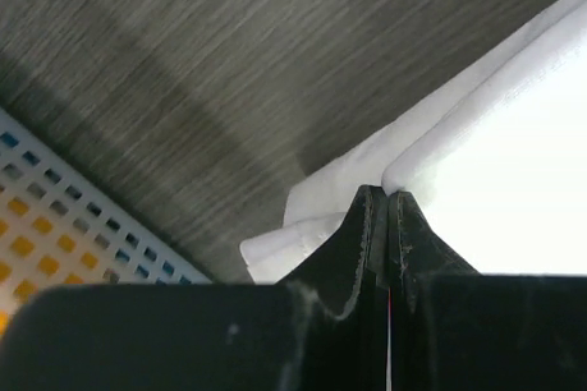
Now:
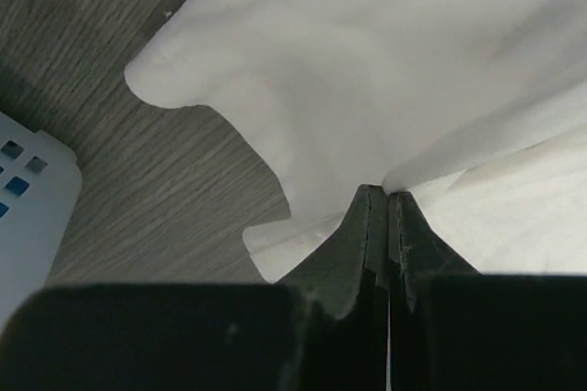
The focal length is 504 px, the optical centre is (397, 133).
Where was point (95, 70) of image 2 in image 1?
hidden
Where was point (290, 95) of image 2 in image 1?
hidden
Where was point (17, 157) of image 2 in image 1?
hidden
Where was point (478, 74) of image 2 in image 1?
out of view
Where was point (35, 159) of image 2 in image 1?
hidden
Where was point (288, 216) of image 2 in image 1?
hidden
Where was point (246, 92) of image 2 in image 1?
hidden
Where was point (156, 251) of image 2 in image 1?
out of view
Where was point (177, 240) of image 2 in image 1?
out of view
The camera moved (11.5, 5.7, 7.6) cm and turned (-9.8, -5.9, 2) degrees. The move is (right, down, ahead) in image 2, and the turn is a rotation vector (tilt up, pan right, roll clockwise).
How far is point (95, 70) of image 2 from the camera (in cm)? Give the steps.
Match in image 1: hidden, so can't triangulate
Depth ≈ 19.6 cm
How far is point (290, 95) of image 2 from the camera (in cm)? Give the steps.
Match in image 1: hidden, so can't triangulate
Depth ≈ 18.8 cm
